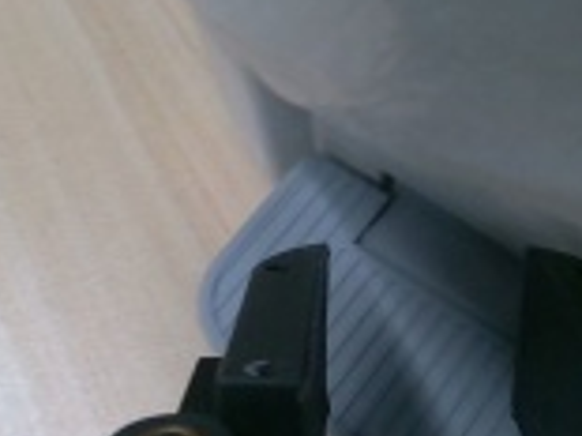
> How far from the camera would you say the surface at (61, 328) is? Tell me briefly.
Maybe 16.0 centimeters.
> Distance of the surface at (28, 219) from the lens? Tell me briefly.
About 17.1 centimeters from the camera.
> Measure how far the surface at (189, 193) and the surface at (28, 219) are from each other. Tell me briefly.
Around 3.3 centimeters, point to point.
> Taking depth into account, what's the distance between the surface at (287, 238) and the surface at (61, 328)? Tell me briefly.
Approximately 6.2 centimeters.
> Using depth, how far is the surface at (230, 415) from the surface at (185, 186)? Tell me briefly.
10.5 centimeters or so.
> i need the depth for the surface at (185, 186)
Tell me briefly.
The camera is 17.2 centimeters from the surface at (185, 186).
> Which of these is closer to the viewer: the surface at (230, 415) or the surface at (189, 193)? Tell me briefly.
Closer: the surface at (230, 415)
